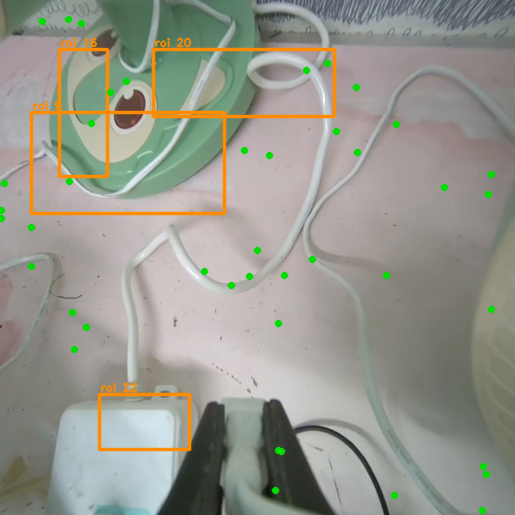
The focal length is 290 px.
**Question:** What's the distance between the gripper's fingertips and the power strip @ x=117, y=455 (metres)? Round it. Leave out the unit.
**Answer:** 0.10

